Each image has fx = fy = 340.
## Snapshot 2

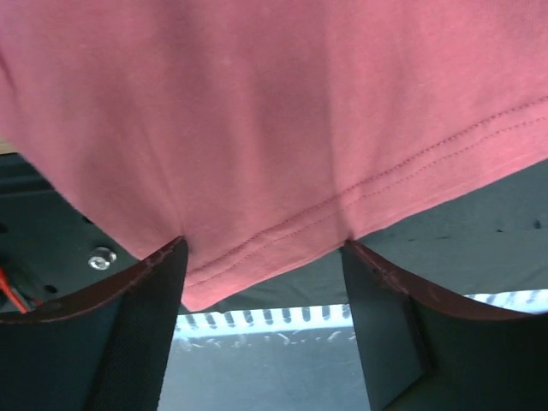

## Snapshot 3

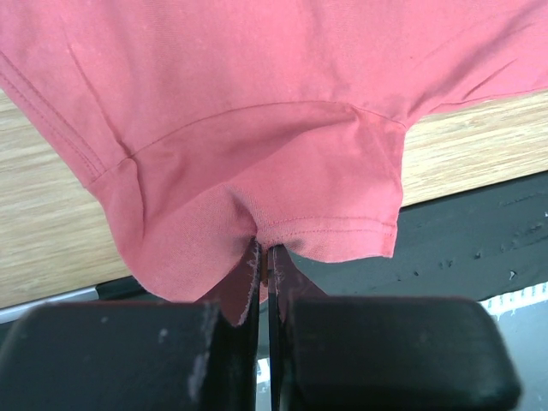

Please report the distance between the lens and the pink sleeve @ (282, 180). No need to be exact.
0.17 metres
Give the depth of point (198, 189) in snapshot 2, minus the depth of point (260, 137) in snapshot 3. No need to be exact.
-0.08 metres
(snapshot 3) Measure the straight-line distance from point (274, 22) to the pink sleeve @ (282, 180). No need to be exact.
0.10 metres
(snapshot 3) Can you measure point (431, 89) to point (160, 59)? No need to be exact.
0.18 metres
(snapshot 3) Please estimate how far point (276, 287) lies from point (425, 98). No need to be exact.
0.20 metres
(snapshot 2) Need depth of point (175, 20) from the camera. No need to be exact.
0.10 metres
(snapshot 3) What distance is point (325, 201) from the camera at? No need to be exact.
0.17 metres
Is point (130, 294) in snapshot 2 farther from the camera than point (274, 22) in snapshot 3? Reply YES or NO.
NO
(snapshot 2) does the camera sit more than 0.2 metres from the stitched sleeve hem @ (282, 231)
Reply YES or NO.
NO
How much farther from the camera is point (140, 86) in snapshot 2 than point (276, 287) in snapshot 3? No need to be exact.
0.02 metres
